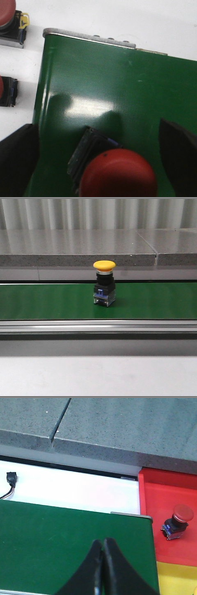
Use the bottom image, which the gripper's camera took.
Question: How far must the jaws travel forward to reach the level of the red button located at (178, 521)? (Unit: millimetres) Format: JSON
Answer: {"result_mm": 265}

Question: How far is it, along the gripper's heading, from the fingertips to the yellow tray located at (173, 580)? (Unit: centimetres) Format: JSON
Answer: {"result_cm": 21.3}

